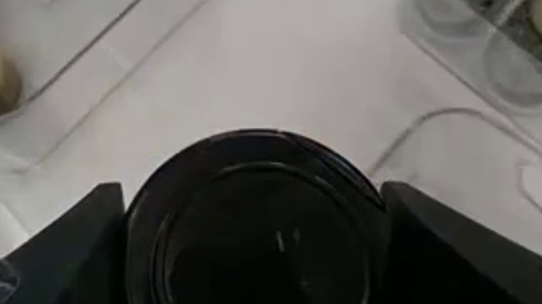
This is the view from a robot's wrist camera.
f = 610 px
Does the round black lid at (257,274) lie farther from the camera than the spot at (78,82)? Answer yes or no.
No
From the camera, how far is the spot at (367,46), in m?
0.424 m
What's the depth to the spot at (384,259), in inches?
3.8 in
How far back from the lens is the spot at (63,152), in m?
0.403 m
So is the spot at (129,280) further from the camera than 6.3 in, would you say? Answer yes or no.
No
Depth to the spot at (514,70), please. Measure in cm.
37.4 cm
